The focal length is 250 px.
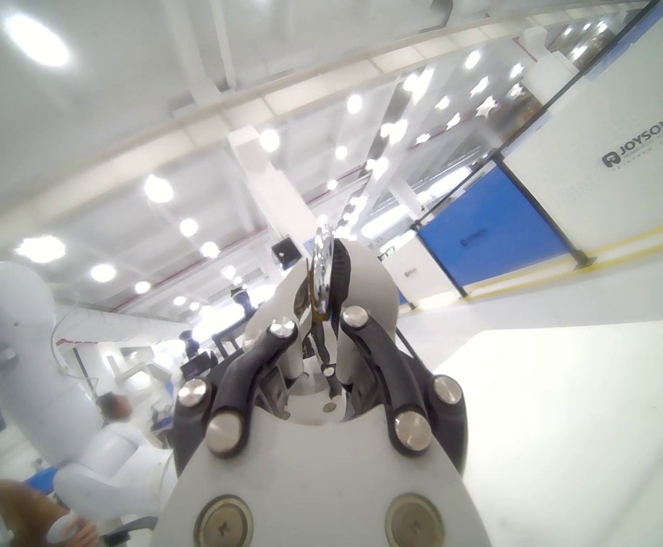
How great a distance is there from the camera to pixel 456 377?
0.539 m

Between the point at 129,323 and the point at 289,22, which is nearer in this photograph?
the point at 289,22

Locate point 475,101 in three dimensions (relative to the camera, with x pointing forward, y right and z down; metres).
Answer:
(5.519, 3.360, -3.728)

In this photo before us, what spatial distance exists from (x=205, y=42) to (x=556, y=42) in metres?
6.613

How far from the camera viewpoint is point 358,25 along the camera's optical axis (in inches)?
132.08

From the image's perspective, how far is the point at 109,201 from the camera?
132.13 inches

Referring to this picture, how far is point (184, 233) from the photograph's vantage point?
4.843 metres

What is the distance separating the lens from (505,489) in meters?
0.255

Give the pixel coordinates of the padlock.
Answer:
(321, 272)

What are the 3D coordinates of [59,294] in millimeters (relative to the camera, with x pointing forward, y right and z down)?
(4093, -4785, 566)

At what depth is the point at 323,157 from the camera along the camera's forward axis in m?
5.156

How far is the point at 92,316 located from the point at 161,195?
3.042 meters

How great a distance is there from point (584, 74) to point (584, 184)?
2.189 ft

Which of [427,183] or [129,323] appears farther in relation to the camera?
[427,183]

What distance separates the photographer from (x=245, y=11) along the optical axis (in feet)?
8.403

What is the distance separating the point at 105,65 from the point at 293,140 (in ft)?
8.696

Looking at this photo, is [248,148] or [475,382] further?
[248,148]

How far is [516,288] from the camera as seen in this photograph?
7.416ft
